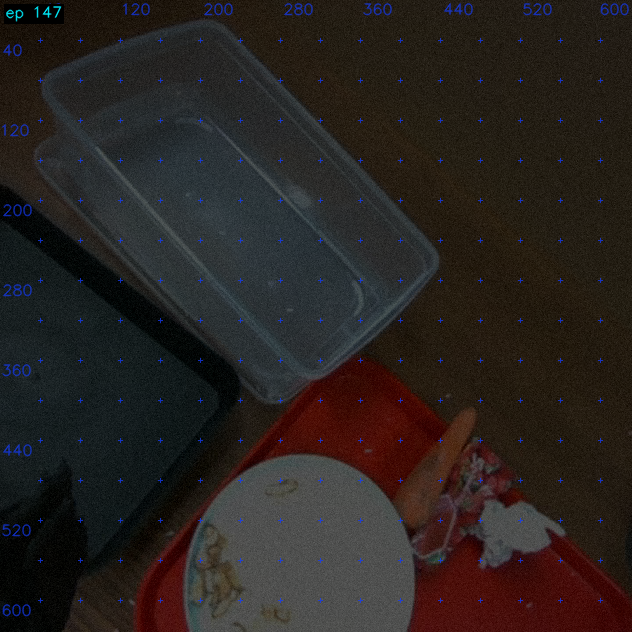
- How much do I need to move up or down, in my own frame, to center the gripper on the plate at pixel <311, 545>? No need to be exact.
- Down by 12 inches
